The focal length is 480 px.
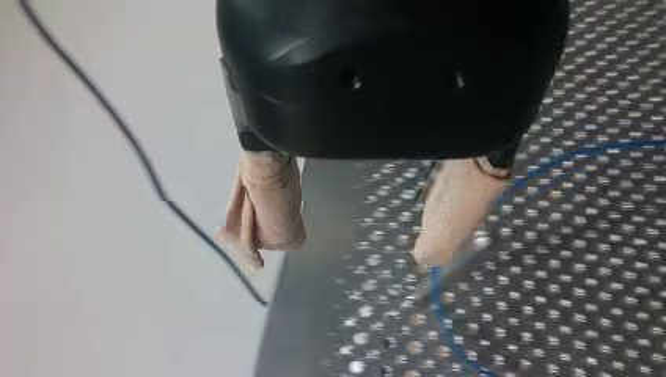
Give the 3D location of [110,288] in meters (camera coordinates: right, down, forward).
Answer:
(-0.173, 0.065, 0.365)

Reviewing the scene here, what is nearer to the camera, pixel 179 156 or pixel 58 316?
pixel 58 316

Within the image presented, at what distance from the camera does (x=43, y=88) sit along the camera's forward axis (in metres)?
0.427

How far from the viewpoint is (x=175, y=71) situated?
435 mm

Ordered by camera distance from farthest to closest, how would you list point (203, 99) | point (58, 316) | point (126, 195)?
point (203, 99) > point (126, 195) > point (58, 316)

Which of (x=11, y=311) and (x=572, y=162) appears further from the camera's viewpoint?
(x=572, y=162)

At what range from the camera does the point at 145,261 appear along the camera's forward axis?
0.373m

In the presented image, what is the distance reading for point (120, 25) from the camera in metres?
0.453

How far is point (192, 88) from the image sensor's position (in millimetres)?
428

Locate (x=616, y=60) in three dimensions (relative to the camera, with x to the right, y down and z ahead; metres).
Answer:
(0.264, -0.135, 0.454)

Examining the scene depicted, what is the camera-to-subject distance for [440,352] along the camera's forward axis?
1.149ft

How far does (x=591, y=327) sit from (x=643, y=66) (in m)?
0.260

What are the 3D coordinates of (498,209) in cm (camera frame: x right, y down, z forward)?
(13.2, 0.5, 39.3)

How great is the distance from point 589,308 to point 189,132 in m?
0.353

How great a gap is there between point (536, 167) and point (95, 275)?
14.48 inches

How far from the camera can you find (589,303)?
36.9 centimetres

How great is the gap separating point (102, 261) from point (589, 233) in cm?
38.8

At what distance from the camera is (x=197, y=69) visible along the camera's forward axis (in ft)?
1.430

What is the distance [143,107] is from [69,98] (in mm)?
68

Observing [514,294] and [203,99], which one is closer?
[514,294]

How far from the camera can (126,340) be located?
350mm

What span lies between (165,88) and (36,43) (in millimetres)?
135

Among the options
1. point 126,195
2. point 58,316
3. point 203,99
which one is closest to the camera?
point 58,316
